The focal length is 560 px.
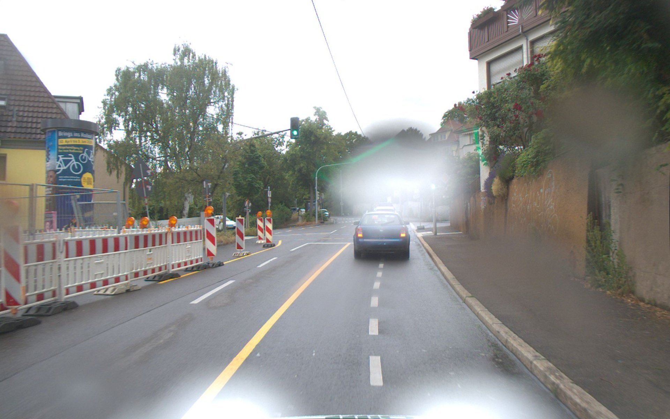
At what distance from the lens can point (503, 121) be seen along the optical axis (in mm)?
20733

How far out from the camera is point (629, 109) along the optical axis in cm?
796

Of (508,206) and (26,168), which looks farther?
(26,168)

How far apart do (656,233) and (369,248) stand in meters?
9.02

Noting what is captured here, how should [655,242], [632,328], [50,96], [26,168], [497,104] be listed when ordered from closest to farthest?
[632,328]
[655,242]
[497,104]
[26,168]
[50,96]

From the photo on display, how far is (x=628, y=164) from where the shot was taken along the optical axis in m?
9.07

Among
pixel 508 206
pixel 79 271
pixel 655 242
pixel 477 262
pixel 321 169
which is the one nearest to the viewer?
pixel 655 242

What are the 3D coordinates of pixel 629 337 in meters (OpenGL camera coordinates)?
(3.18, -1.37, -6.20)

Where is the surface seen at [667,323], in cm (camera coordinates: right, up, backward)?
(394, -135, -679)

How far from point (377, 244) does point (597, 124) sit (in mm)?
7751

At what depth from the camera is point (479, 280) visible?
37.3 feet

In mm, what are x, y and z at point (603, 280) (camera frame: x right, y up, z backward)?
(4376, -1180, -9384)

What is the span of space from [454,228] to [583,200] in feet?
70.4

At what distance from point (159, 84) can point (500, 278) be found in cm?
2995

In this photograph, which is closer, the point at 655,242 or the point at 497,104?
the point at 655,242

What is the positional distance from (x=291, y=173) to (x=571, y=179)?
54.9 meters

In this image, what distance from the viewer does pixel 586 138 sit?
30.4 feet

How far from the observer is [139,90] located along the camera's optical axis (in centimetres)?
3473

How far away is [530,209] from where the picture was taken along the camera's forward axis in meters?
15.2

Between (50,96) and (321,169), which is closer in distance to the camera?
(50,96)

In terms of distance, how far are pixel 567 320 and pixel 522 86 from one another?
14140mm

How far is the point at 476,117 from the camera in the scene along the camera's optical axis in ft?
71.4

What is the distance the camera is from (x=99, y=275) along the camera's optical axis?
972 centimetres
